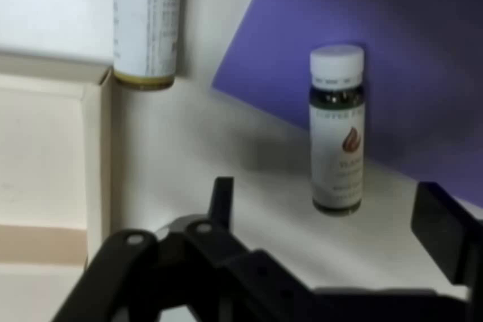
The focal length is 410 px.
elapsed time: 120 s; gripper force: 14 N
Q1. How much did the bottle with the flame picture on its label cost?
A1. The photo can't show what the bottle cost.

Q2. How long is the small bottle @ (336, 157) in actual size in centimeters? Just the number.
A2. 7.9

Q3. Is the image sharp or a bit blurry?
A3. A bit blurry

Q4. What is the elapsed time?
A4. The elapsed time is 120 s.

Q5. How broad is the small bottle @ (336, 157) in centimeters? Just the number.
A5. 2.5

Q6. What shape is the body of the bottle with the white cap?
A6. It is a cylinder.

